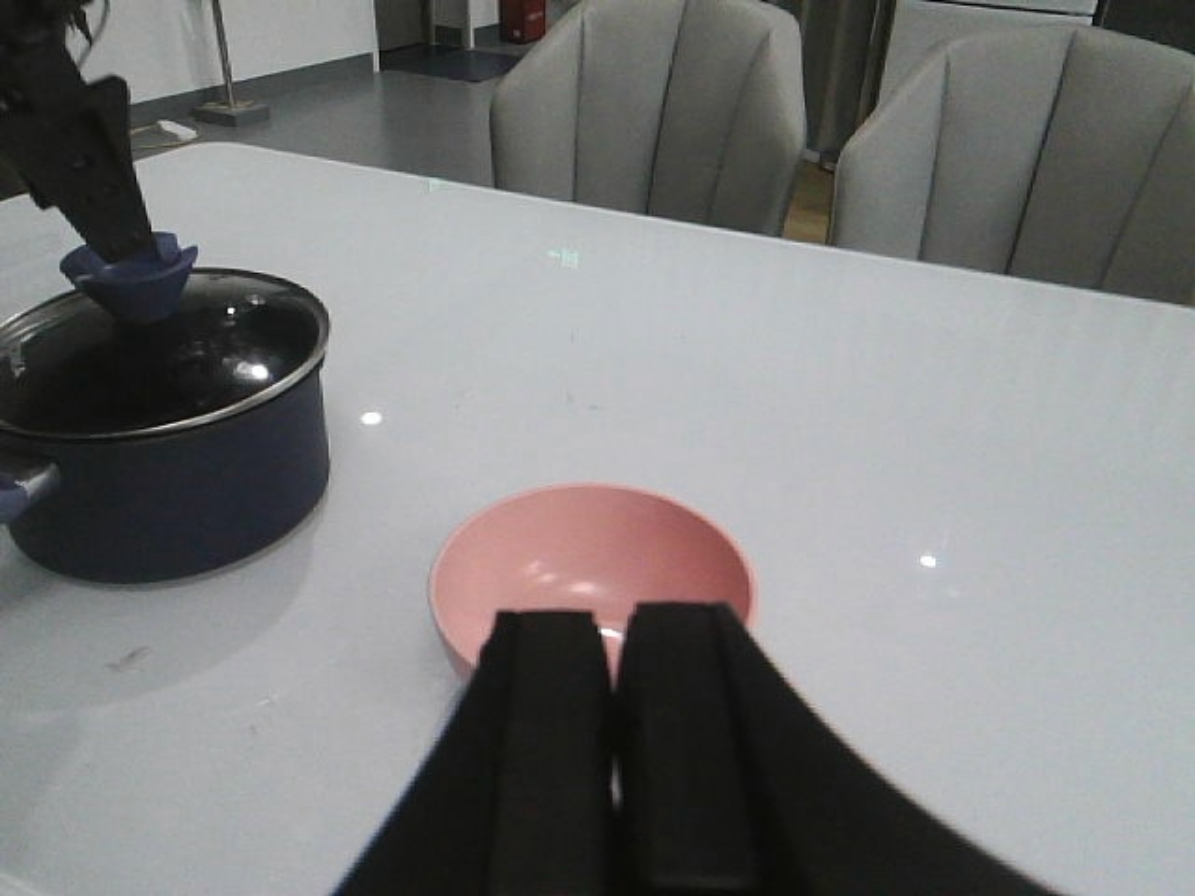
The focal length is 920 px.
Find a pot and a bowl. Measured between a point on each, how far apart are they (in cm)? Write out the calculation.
Pot: at (163, 447), depth ≈ 40.3 cm
Bowl: at (600, 549), depth ≈ 44.0 cm
Gap across the image ≈ 19.7 cm
Depth gap = 44.0 - 40.3 = 3.7 cm
Total distance = √(gap across the image² + depth gap²) = √(19.7² + 3.7²) = 20.0 cm
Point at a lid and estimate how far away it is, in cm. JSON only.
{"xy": [84, 374], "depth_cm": 43.0}
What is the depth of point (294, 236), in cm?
86.5
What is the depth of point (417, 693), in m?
0.397
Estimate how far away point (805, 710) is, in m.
0.088
